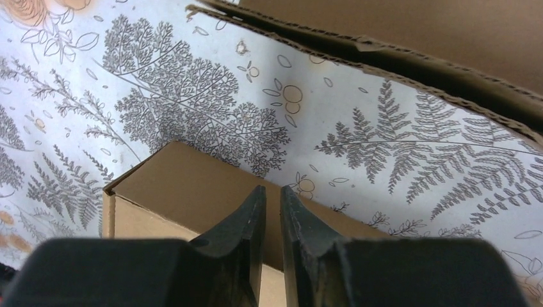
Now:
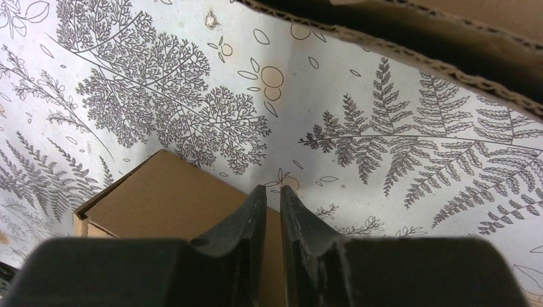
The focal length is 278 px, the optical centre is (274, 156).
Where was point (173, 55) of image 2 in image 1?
[206, 77]
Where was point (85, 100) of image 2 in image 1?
[122, 116]
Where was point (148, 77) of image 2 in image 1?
[182, 95]
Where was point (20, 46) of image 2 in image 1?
[68, 70]
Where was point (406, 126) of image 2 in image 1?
[406, 133]
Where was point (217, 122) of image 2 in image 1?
[243, 133]
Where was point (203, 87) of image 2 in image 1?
[232, 103]
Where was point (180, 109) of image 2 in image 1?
[210, 122]
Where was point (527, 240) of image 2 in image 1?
[511, 228]
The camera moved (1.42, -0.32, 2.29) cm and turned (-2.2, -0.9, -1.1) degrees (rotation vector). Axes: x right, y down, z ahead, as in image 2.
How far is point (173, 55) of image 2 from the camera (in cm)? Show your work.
In image 1: (206, 77)
Lens distortion: small
With the camera's turn undone = (206, 77) rotated by (2.2, 0.9, 1.1) degrees = (211, 64)
Parallax in x = 211 − 173 = 38 px
Pixels from centre = 211 − 274 = -63 px
Depth = (focal length × move right − pixels from centre × move ahead) / parallax = (278 × 1.42 − (-63) × 2.29) / 38 = (394.76 − (-144.27)) / 38 = 539.03 / 38 = 14.2 cm
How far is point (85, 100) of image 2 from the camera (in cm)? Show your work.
In image 1: (122, 116)
Lens distortion: small
With the camera's turn undone = (122, 116) rotated by (2.2, 0.9, 1.1) degrees = (128, 103)
Parallax in x = 128 − 85 = 43 px
Pixels from centre = 128 − 274 = -146 px
Depth = (focal length × move right − pixels from centre × move ahead) / parallax = (278 × 1.42 − (-146) × 2.29) / 43 = (394.76 − (-334.34)) / 43 = 729.1 / 43 = 17.0 cm
